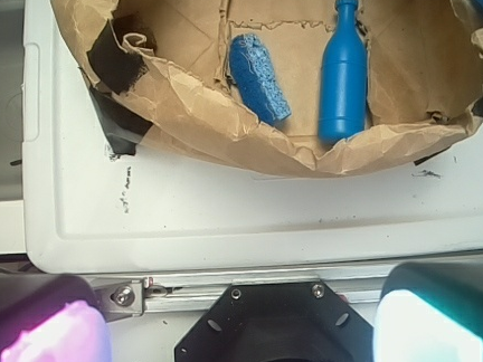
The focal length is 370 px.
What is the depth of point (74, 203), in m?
0.28
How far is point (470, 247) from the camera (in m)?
0.27
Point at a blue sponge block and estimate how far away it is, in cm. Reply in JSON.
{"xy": [251, 62], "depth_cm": 25.8}
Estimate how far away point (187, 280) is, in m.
0.28
